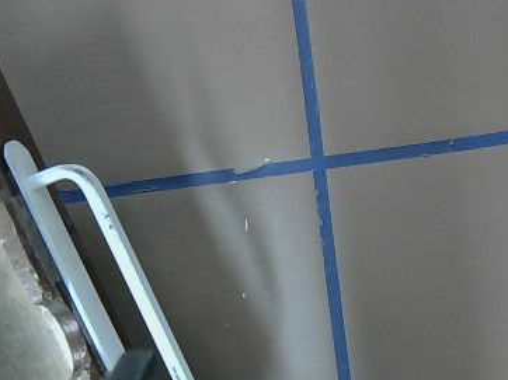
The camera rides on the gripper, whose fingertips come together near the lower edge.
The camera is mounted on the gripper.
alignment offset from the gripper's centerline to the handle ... left: 15.4 centimeters; up: 1.6 centimeters
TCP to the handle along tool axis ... 18.3 centimeters
